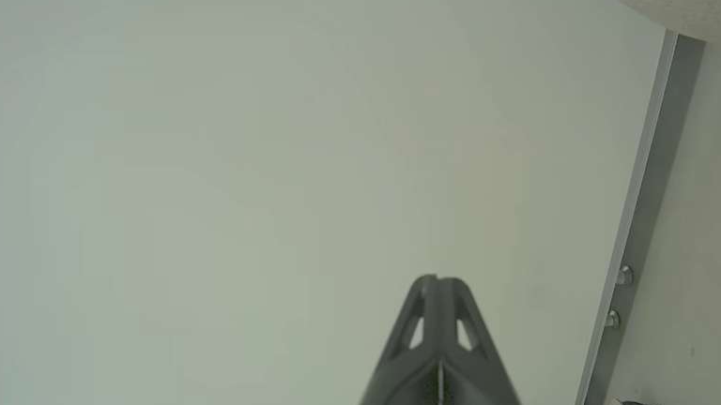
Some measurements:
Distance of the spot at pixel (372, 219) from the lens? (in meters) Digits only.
0.735
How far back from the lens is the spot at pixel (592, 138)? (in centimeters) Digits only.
68.3
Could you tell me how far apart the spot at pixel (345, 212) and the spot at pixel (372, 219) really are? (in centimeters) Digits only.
4.1
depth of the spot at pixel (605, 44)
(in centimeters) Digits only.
63.7
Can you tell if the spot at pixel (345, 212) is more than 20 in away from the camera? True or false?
True.
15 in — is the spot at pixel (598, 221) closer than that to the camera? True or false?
False.
